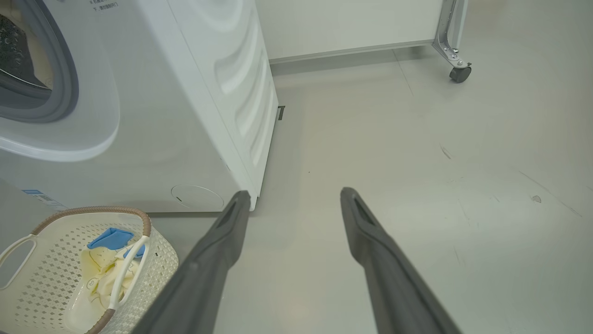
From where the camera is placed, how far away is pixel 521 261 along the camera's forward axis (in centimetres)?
39.0

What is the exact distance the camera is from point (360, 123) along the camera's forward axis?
2.251 feet

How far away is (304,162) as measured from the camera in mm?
621

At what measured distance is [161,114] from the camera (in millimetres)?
317

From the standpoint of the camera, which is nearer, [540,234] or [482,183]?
[540,234]

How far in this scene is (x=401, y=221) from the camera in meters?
0.48

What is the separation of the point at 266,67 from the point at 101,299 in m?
0.65

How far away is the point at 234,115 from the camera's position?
0.43 meters

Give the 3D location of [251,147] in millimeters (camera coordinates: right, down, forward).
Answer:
(-99, -41, 510)

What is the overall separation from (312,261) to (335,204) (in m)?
0.14

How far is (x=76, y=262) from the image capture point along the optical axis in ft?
1.61

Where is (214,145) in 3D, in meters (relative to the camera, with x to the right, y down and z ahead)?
(-0.129, -0.032, 0.360)

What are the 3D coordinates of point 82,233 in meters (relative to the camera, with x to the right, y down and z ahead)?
(-0.470, 0.148, 0.485)

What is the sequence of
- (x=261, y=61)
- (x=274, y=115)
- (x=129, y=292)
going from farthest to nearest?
(x=274, y=115) → (x=261, y=61) → (x=129, y=292)

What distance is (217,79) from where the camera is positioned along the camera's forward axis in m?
0.37

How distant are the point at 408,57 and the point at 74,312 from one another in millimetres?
1242

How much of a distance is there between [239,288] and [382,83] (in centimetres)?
75.7

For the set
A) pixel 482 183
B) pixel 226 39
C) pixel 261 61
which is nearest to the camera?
pixel 226 39

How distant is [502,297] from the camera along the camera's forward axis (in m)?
0.36

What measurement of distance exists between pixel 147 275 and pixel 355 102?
2.301 feet

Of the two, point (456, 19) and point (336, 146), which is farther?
point (456, 19)

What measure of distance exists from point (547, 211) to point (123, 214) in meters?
0.83

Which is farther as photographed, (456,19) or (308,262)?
(456,19)
